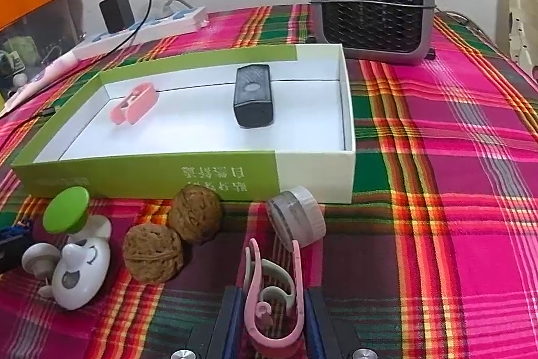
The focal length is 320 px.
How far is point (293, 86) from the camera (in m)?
0.256
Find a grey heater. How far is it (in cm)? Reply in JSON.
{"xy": [371, 4], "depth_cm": 23.2}
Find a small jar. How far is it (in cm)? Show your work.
Pixel: (298, 219)
Endpoints: (284, 191), (310, 244)
Size in the image = sqrt((310 - 284)**2 + (244 - 191)**2) = 59 px
Physical size ~ 2.6 cm
Depth = focal length * physical size / size in the image = 320 * 2.6 / 59 = 14.1 cm
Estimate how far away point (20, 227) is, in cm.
16.5
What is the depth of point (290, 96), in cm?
24.5
